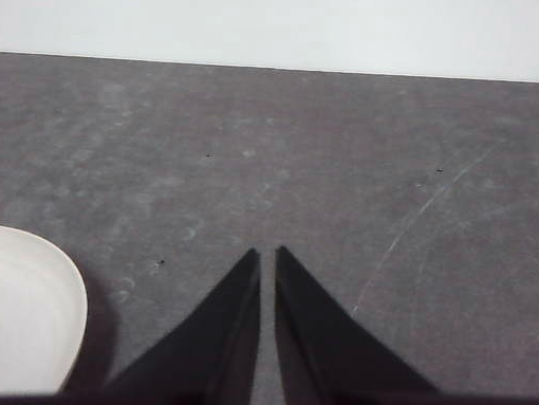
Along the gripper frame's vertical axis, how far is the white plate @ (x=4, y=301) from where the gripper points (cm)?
12.0 cm down
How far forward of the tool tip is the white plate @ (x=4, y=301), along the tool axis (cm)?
13.4 cm
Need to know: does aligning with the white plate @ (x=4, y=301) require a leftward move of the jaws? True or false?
true
